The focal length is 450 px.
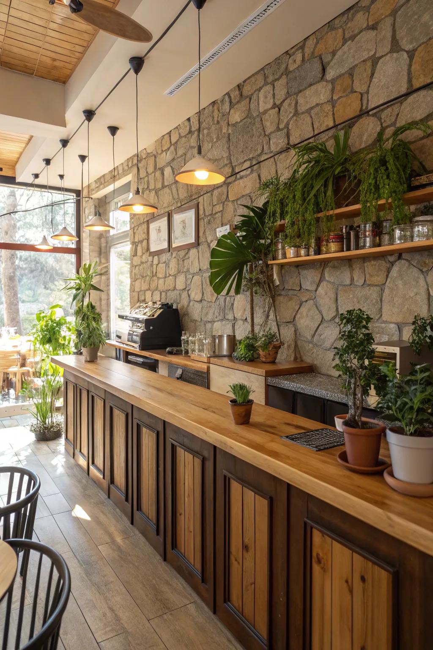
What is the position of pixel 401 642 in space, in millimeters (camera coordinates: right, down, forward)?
(496, 847, 1200)

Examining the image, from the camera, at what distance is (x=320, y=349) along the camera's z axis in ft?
11.3

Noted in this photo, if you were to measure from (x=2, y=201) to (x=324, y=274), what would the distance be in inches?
223

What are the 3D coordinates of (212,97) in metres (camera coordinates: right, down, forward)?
(-0.04, -2.26, 4.47)

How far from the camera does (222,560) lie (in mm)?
1982

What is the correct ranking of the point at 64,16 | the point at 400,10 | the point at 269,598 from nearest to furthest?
the point at 269,598, the point at 400,10, the point at 64,16

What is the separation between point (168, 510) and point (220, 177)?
83.4 inches

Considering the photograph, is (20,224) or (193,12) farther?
(20,224)

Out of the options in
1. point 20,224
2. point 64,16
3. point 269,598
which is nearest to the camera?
point 269,598

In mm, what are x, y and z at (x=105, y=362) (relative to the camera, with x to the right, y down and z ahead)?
(-1026, 341, 4133)

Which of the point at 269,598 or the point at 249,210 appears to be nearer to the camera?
the point at 269,598

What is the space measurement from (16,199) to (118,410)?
5.39 metres

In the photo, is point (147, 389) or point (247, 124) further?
point (247, 124)

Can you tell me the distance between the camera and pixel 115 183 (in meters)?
6.82

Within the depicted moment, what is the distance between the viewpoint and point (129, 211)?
395cm

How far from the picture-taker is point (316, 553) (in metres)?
1.46

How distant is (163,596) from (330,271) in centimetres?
235

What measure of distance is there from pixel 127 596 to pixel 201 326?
291 cm

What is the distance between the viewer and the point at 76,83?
4.48 m

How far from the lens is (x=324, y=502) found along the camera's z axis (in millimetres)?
1431

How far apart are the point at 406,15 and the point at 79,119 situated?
3.49m

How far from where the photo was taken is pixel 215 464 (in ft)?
6.60

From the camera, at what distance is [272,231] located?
11.3ft
